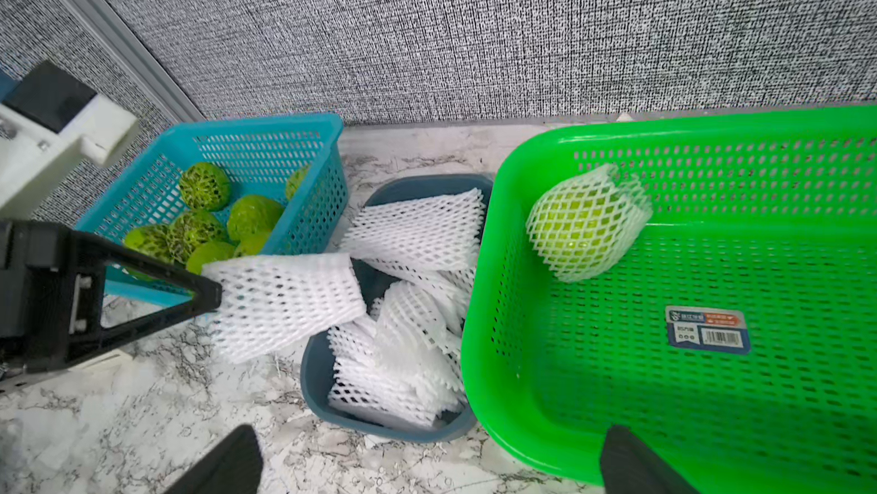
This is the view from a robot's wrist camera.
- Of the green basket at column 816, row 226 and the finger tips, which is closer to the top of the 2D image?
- The green basket at column 816, row 226.
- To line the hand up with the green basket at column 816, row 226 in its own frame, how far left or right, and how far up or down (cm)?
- Right by 32.8 cm, down by 4.8 cm.
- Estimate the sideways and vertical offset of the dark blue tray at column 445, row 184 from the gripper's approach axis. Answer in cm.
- Right by 0.6 cm, down by 4.5 cm.
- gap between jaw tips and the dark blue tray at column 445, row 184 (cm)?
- ~33.2 cm.
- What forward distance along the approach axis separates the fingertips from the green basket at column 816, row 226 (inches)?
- ~9.3 in.
